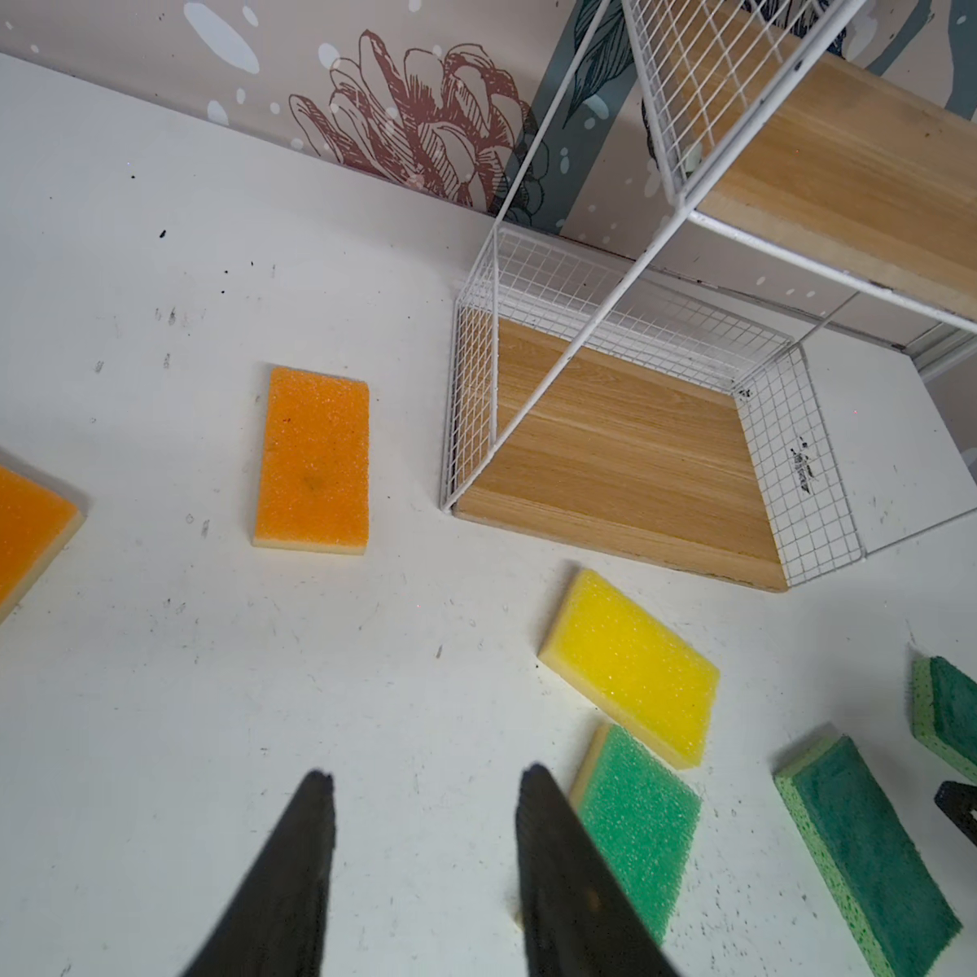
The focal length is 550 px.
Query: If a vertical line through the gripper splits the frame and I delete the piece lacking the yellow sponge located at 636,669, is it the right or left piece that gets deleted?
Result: left
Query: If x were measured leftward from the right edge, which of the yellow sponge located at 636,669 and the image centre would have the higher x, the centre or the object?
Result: the centre
